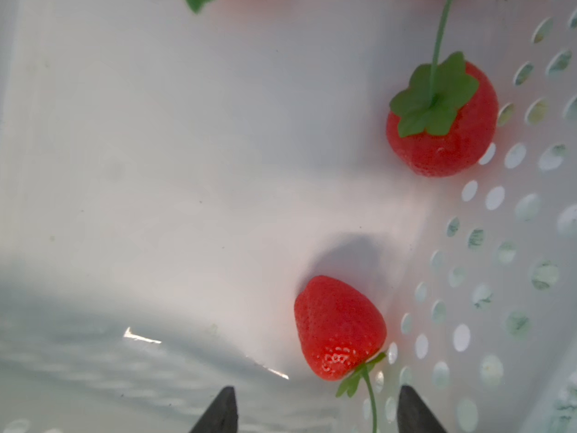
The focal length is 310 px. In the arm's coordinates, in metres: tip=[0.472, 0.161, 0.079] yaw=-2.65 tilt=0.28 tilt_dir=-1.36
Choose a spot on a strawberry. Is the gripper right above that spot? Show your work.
Strawberry: at (342, 327)
Where the gripper would land: (303, 338)
Offset right in the picture ≈ 0.015 m
Offset up in the picture ≈ 0.008 m
Picture right, in the arm's axes = (cos(yaw), sin(yaw)) = (cos(-2.65), sin(-2.65)) = (-0.882, -0.472)
Picture up, in the arm's axes = (-sin(yaw), cos(yaw)) = (0.472, -0.882)
Move = offset right × picture right + offset up × picture up = 0.015 × (-0.882, -0.472) + 0.008 × (0.472, -0.882) = (-0.009, -0.014) m
New position = tip + move = (0.472, 0.161) + (-0.009, -0.014) = (0.463, 0.147) m
Length of the move = √((-0.009)² + (-0.014)²) = 0.017 m
Lined up (within 0.02 m)? 0.017 < 0.02, so yes
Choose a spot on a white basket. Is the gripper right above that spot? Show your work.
White basket: at (160, 166)
Where the gripper would land: (303, 338)
Offset right in the picture ≈ -0.062 m
Offset up in the picture ≈ 0.067 m
Picture right, in the arm's axes = (cos(yaw), sin(yaw)) = (cos(-2.65), sin(-2.65)) = (-0.882, -0.472)
Picture up, in the arm's axes = (-sin(yaw), cos(yaw)) = (0.472, -0.882)
Move = offset right × picture right + offset up × picture up = -0.062 × (-0.882, -0.472) + 0.067 × (0.472, -0.882) = (0.086, -0.030) m
New position = tip + move = (0.472, 0.161) + (0.086, -0.030) = (0.558, 0.131) m
Length of the move = √(0.086² + (-0.030)²) = 0.091 m
Lined up (within 0.02 m)? 0.091 ≥ 0.02, so no
